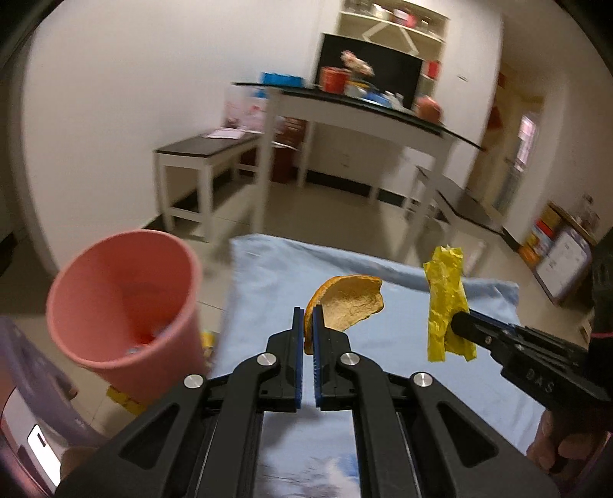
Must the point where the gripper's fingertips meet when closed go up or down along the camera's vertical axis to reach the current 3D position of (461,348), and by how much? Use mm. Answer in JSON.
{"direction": "down", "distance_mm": 41}

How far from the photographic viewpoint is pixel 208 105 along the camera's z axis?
1.119 metres

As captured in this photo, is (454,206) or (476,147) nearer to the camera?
(476,147)

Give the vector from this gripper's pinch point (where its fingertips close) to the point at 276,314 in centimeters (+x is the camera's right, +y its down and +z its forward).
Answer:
(-3.7, 3.8, 14.2)

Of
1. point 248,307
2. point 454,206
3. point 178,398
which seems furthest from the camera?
point 454,206

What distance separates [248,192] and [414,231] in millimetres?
1190

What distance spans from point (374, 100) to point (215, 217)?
1.061 meters

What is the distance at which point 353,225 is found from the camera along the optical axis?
1516 mm

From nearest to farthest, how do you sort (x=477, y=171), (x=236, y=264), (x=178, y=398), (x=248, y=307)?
(x=178, y=398)
(x=248, y=307)
(x=236, y=264)
(x=477, y=171)

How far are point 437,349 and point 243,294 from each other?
0.219 metres

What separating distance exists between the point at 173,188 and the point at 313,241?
0.832m

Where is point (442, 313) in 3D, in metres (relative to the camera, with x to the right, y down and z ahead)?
(0.099, 0.045, 0.150)

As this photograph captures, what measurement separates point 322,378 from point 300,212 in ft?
4.850

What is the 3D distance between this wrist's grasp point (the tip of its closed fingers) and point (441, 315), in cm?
10.2

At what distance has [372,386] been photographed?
0.209ft

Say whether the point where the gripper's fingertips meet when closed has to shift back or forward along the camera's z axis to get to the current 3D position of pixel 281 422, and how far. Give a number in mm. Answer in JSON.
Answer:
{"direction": "forward", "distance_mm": 41}

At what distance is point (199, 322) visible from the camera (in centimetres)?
27.5

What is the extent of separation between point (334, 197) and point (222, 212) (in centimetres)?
87.8

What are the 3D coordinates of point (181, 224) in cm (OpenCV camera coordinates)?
(-70.0, -15.9, 117.4)

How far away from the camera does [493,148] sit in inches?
91.22

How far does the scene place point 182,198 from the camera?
3.972 feet

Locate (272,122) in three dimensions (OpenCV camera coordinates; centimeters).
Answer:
(-11.6, -42.6, 68.5)

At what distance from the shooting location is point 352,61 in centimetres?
102.8

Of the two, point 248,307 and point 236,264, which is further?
point 236,264

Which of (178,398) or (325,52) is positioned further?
(325,52)

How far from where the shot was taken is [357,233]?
1.446 metres

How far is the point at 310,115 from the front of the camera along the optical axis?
2.171 ft
